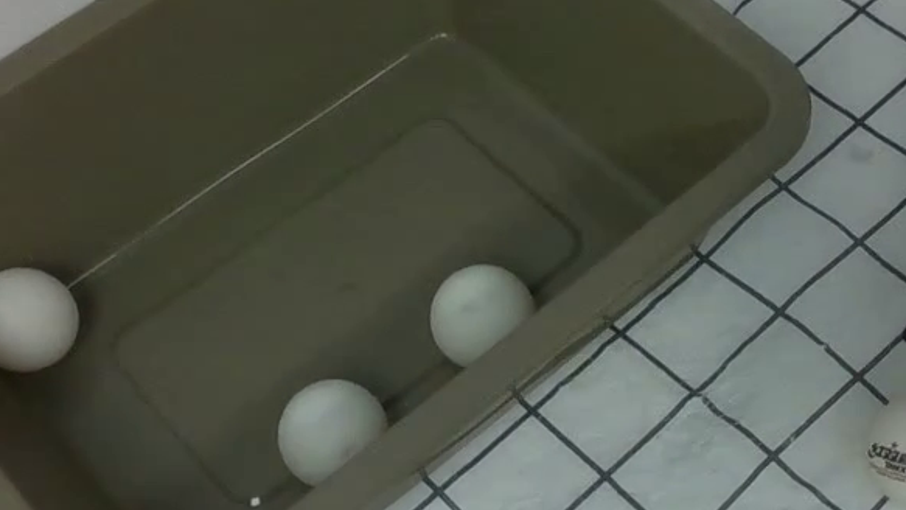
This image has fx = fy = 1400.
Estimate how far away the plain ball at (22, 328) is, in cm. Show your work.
True size: about 4.0 cm
Endpoints: (22, 268), (22, 372)
Apparent size = 372 - 268 = 104 px
Distance from the camera = focal length * true size / apparent size = 1400 * 4.0 / 104 = 53.8 cm
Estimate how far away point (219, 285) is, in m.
0.574
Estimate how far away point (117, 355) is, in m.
0.559
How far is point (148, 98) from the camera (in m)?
0.551
